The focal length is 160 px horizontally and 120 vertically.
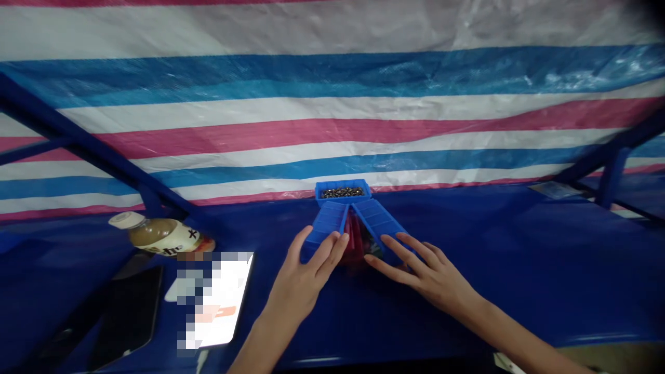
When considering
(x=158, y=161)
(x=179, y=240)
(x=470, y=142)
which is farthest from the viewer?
(x=470, y=142)

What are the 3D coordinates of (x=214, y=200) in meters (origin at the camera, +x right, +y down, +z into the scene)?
(-0.342, 0.048, 0.477)

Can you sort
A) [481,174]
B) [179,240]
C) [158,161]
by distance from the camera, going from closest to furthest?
[179,240], [158,161], [481,174]

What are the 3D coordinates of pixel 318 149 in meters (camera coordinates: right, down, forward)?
(-0.034, -0.131, 0.417)

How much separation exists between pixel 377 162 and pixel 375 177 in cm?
5.9

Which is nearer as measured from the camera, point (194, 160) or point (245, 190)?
point (194, 160)

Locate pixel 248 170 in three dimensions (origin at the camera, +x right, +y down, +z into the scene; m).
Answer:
(-0.221, -0.064, 0.435)

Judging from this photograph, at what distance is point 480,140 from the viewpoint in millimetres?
422

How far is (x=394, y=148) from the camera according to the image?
441 millimetres

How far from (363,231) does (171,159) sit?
470 mm

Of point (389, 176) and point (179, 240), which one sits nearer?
point (179, 240)

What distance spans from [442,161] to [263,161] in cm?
49.8

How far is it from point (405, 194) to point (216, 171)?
54.6 cm

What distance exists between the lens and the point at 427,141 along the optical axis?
43.4 cm

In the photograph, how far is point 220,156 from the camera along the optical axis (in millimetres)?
380

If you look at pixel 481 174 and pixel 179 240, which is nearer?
pixel 179 240

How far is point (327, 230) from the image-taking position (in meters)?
0.270

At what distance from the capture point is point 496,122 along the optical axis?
0.387m

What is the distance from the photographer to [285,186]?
49.5 cm

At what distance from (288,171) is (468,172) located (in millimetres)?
527

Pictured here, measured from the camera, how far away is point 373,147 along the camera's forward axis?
0.429 m

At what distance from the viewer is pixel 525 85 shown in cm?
28.8

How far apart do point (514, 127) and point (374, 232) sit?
1.574 ft
